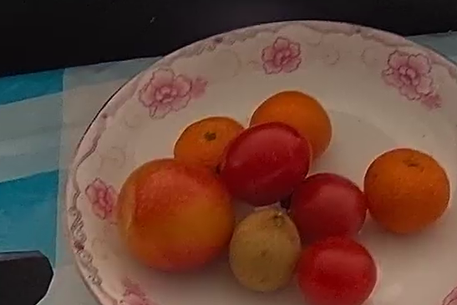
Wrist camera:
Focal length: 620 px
> How much jaw opening does the cherry tomato located at (266, 161) require?
3.4 centimetres
> Which is closer: the cherry tomato located at (266, 161), the white floral plate?
the cherry tomato
> I'd like to know the distance between the cherry tomato located at (266, 161) and the white floral plate located at (388, 93).
8.7 centimetres
